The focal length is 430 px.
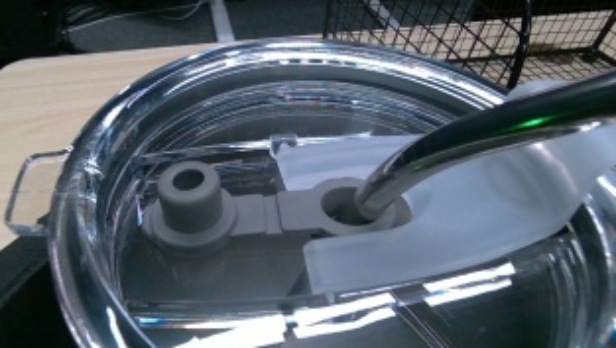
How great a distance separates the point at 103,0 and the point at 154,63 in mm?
1870

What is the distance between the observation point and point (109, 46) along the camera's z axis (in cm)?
165.9

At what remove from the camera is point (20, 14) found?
4.406 ft

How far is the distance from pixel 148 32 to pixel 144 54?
1.530m

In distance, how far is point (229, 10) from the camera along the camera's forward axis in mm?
1949

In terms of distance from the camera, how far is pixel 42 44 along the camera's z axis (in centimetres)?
141.9

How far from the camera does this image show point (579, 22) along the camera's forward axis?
58.1cm

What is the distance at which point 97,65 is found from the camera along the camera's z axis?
0.387 m

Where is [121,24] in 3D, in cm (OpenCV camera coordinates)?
(-79.6, -63.5, 179.4)

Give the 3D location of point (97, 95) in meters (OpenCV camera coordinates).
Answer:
(-0.179, -0.067, 0.354)

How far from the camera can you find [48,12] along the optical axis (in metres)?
1.526

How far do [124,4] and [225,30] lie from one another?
21.78 inches

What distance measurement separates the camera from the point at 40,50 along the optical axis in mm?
1429

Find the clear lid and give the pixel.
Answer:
[355, 256]

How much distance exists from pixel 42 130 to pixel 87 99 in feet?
0.159
